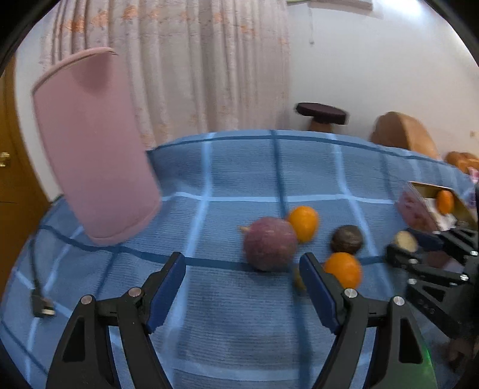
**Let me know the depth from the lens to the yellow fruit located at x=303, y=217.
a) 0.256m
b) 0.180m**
b) 0.180m

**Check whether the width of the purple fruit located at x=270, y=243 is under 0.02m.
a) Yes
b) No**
b) No

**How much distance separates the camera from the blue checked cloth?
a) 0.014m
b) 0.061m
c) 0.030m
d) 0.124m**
d) 0.124m

